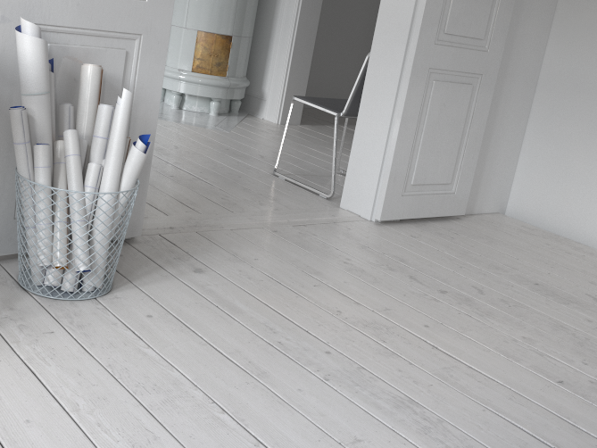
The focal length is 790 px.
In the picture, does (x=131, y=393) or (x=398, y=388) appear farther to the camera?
(x=398, y=388)

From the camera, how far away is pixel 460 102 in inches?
155

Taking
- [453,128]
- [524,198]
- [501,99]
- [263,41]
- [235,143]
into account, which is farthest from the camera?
[263,41]

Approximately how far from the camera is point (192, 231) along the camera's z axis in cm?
320

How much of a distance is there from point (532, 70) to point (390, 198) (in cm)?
123

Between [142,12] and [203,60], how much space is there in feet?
10.8

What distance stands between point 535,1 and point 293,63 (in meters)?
2.35

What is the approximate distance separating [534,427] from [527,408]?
0.11 meters

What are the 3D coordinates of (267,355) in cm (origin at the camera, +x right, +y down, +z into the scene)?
(-9, 37, 225)

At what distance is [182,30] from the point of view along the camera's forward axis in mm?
5857

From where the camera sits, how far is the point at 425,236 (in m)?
3.78

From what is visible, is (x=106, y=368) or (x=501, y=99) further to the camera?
(x=501, y=99)

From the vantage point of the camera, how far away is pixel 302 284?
113 inches

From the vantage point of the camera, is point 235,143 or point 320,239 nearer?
point 320,239

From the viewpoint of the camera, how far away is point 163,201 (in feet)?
11.6

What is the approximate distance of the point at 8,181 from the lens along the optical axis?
2.45 m

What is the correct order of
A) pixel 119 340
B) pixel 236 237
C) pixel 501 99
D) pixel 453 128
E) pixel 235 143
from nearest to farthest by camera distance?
pixel 119 340 → pixel 236 237 → pixel 453 128 → pixel 501 99 → pixel 235 143

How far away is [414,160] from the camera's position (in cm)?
385

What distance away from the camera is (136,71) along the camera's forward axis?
8.84 ft

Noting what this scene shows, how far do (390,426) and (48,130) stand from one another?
1286mm

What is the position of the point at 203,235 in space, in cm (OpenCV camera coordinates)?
(-38, 4, 319)

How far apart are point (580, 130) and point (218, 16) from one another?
9.21 ft

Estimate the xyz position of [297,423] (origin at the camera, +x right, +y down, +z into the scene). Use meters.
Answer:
(0.00, 0.48, 1.93)
